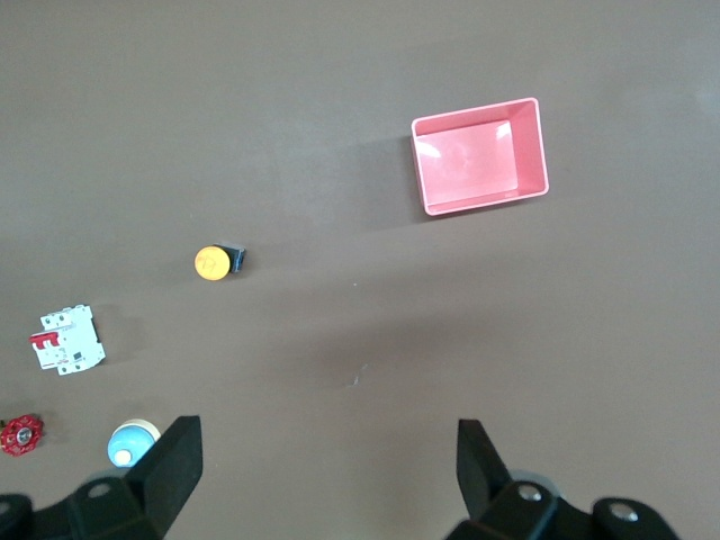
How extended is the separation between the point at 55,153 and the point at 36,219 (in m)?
0.089

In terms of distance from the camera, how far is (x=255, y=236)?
0.567m

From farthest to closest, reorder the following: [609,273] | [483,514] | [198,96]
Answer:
[609,273] → [198,96] → [483,514]

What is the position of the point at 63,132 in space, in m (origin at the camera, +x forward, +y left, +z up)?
(0.542, 0.376, 0.175)

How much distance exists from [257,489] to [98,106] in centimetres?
55.4

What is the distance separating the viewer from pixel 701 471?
630 millimetres

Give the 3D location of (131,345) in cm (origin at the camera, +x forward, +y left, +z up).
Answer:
(58.4, 31.3, -10.0)

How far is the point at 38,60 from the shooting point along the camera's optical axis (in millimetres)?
528

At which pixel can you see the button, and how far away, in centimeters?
(212,262), 49.3 centimeters

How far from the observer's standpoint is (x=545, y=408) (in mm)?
610

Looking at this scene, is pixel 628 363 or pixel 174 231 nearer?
pixel 174 231

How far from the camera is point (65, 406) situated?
23.36 inches

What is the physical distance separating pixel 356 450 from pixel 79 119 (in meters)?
0.566

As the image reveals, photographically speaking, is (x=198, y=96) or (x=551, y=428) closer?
(x=198, y=96)

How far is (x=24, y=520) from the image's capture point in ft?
0.310

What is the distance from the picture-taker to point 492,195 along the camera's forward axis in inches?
22.01

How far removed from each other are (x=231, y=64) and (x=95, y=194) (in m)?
0.240

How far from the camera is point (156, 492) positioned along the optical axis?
0.116 meters

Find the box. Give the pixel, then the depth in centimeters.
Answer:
(480, 155), 55.6 centimeters
